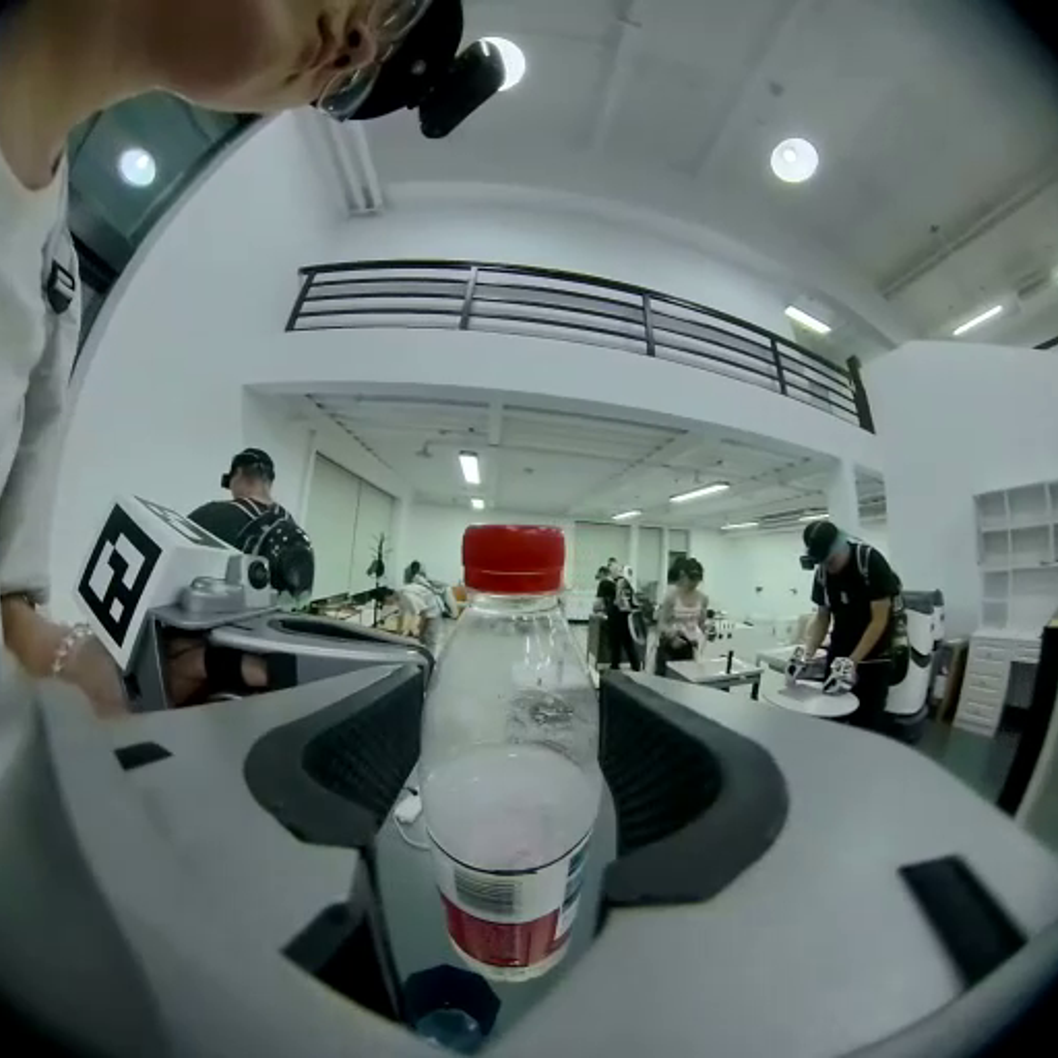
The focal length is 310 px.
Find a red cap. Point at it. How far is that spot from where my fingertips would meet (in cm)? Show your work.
Where the fingertips would meet: at (487, 666), depth ≈ 10.7 cm
Red cap: at (509, 561), depth ≈ 8.5 cm
Forward = object depth - fingertip depth = 8.5 - 10.7 = -2.2 cm
Right of the fingertips ≈ 0.8 cm
Down from the fingertips ≈ -4.1 cm
Straight-line distance = √(forward² + right² + down²) = √((-2.2)² + 0.8² + (-4.1)²) = 4.7 cm
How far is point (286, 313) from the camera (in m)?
2.251
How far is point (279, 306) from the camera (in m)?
2.148
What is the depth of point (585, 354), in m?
2.074
